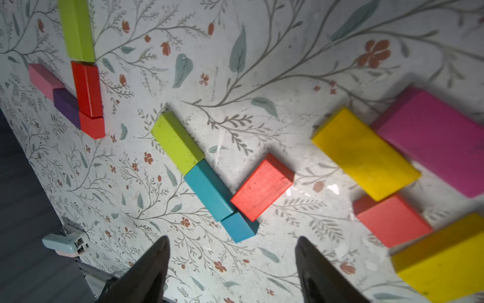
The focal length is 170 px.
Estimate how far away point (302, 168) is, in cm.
14.5
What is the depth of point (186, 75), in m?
0.164
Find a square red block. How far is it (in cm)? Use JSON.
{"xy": [393, 220], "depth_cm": 11.5}
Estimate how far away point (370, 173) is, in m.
0.112
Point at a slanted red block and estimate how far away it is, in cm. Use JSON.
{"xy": [262, 186], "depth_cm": 15.0}
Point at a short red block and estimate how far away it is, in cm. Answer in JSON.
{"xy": [91, 126], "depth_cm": 23.4}
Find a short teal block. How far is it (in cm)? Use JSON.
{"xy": [238, 227], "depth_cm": 17.6}
